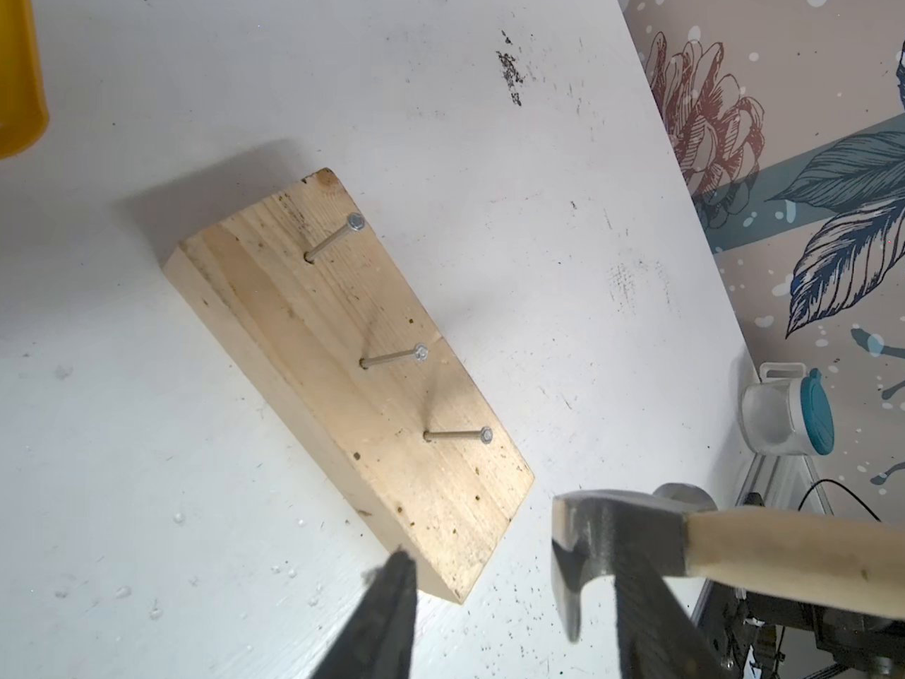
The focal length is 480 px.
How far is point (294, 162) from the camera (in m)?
0.270
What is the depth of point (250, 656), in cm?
20.6
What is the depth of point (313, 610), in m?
0.227
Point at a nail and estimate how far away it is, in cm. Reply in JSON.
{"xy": [356, 224], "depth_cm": 22.9}
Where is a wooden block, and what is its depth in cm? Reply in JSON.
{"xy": [299, 318], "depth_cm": 21.3}
